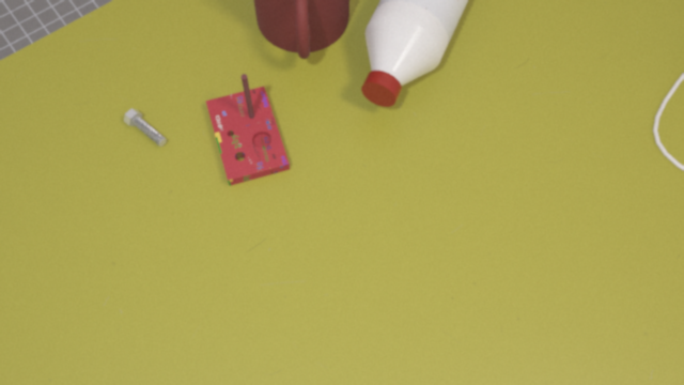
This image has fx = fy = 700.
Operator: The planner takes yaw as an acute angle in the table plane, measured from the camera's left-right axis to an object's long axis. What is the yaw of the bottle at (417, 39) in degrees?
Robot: 66°
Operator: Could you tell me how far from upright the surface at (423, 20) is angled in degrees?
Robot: 68°
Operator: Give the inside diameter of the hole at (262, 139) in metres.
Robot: 0.016 m
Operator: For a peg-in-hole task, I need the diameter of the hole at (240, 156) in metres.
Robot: 0.009 m
